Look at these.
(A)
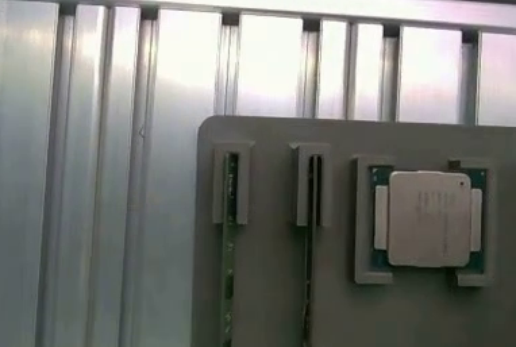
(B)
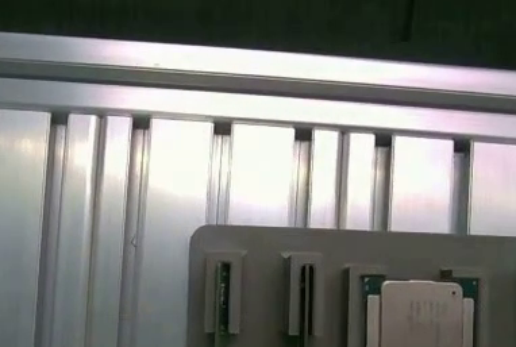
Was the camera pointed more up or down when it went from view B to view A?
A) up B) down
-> B)
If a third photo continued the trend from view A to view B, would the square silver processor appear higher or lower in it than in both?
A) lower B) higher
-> A)
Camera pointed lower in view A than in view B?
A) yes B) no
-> A)
